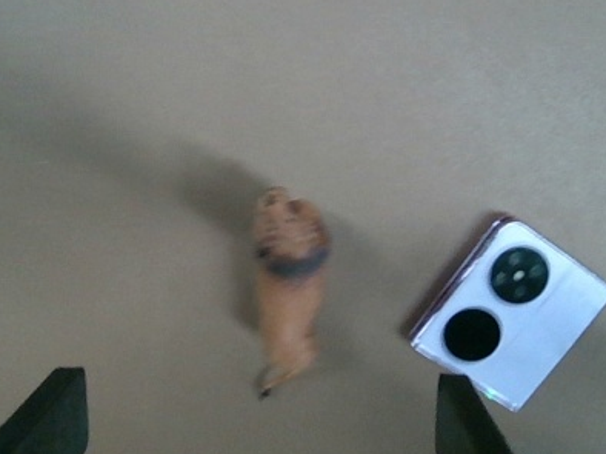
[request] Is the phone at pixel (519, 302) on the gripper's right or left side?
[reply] To grasp the phone at pixel (519, 302), the jaws have to slide right.
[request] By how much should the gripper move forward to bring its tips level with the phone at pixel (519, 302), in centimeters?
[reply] To be level with the phone at pixel (519, 302), the gripper must still advance 14.0 cm.
